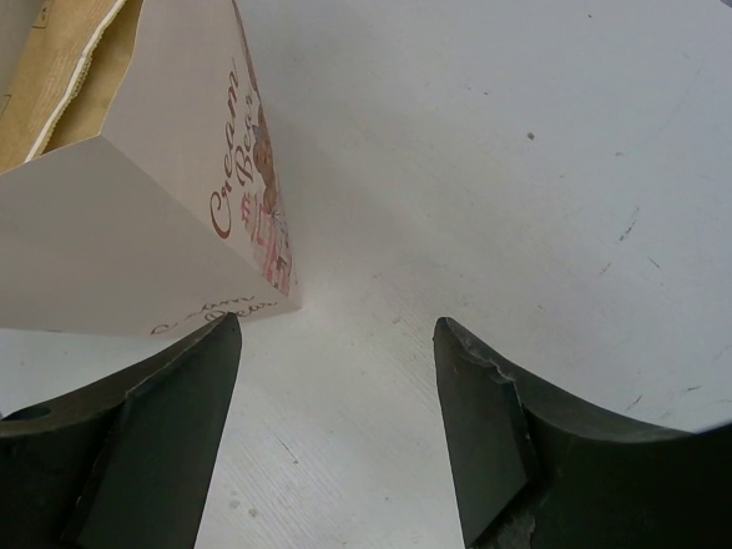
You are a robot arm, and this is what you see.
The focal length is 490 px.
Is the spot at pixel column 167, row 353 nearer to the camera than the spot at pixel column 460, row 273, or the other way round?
The spot at pixel column 167, row 353.

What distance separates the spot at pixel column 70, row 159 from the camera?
About 5.5 inches.

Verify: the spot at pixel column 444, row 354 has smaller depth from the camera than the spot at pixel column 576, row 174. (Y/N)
Y.

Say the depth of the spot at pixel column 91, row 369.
About 15.4 inches.

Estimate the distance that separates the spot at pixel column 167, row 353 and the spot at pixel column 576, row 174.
About 15.2 inches.

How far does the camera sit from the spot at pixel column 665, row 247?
About 15.4 inches.

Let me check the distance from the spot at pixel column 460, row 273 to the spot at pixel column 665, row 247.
About 6.4 inches.

